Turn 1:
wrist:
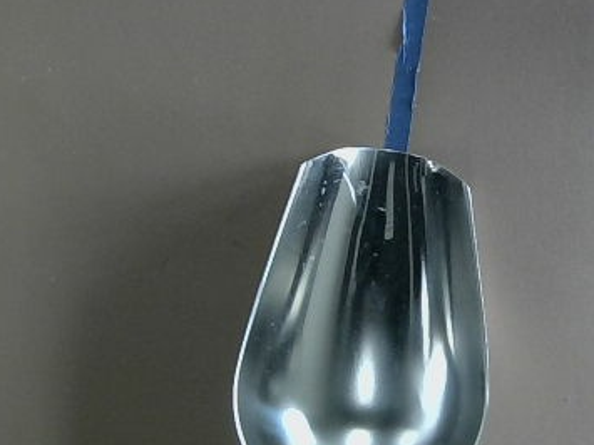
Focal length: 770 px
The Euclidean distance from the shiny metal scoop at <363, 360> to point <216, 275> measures eight centimetres.
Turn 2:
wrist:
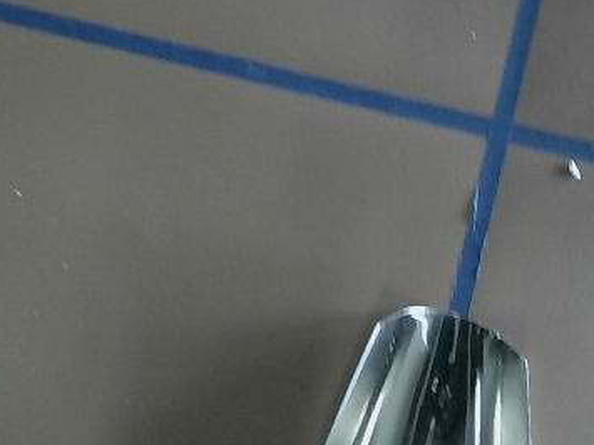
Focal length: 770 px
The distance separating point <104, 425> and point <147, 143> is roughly thirteen centimetres.
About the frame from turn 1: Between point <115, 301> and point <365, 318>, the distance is eleven centimetres.
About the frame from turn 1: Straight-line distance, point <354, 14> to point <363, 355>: fourteen centimetres.
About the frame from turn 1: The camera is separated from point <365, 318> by thirty centimetres.
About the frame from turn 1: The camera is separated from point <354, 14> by thirty-three centimetres.
